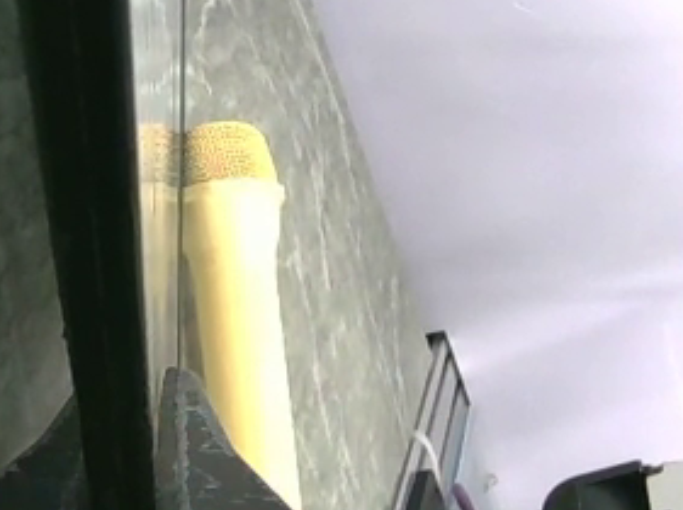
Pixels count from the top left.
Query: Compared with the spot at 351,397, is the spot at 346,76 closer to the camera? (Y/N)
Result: N
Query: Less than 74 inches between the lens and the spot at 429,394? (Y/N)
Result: Y
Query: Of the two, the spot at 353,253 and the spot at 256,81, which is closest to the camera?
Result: the spot at 256,81
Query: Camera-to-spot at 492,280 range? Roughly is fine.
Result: 32 inches
